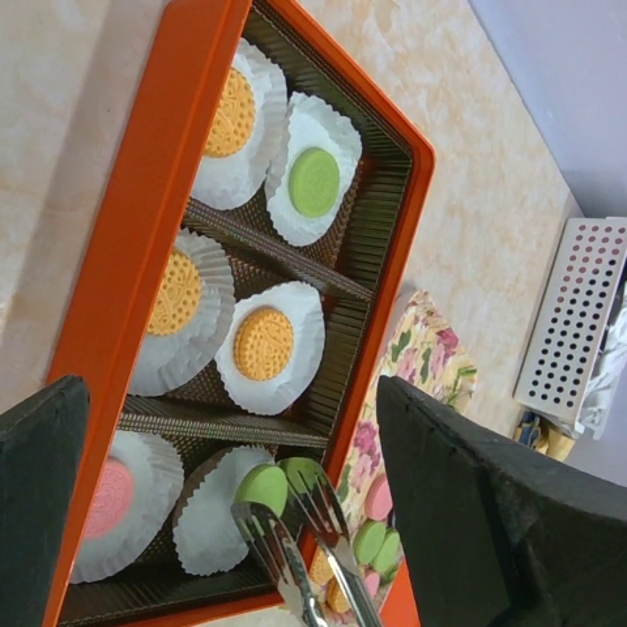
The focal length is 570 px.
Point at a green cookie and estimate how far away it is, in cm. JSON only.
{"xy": [263, 487], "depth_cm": 36.3}
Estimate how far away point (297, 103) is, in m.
0.34
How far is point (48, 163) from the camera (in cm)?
25.9
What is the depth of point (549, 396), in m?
0.74
